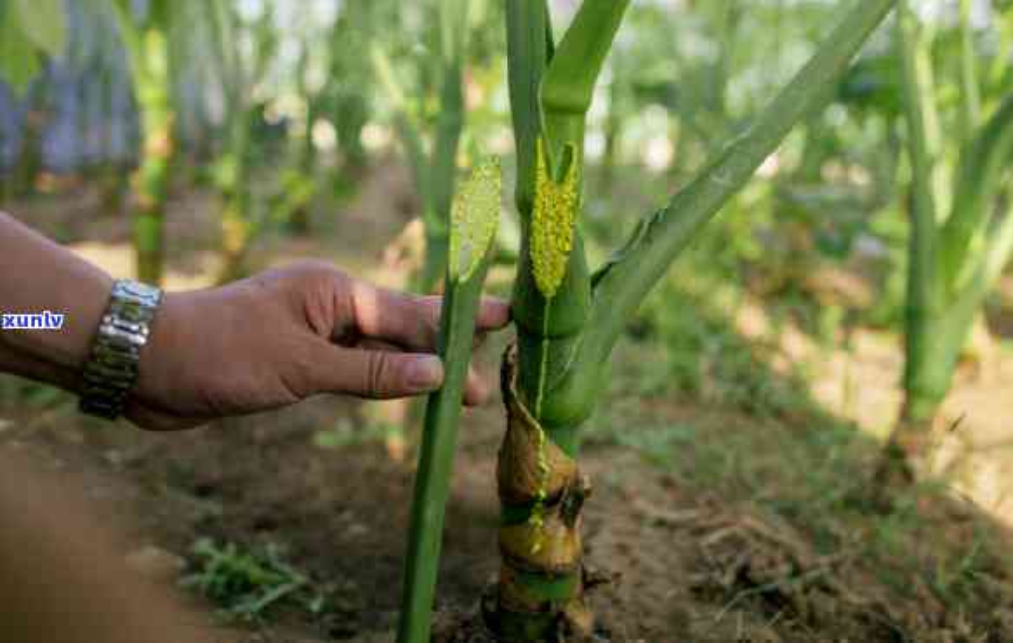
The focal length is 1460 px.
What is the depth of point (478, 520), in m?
0.979
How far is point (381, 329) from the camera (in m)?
0.762
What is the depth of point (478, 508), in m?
0.992
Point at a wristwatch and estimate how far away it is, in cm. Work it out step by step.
Pixel: (119, 348)
Edges: (96, 414), (139, 282)
Size in the image = sqrt((139 - 96)^2 + (414 - 282)^2) = 139 px
Physical size: about 6.8 cm
Distance = focal length * physical size / size in the image = 1460 * 6.8 / 139 = 71.4 cm
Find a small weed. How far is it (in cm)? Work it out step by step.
Pixel: (251, 581)
Edges: (195, 565), (327, 600)
Size in the image = sqrt((327 - 195)^2 + (600 - 565)^2) = 137 px
Physical size: about 8.2 cm
Distance = focal length * physical size / size in the image = 1460 * 8.2 / 137 = 87.4 cm
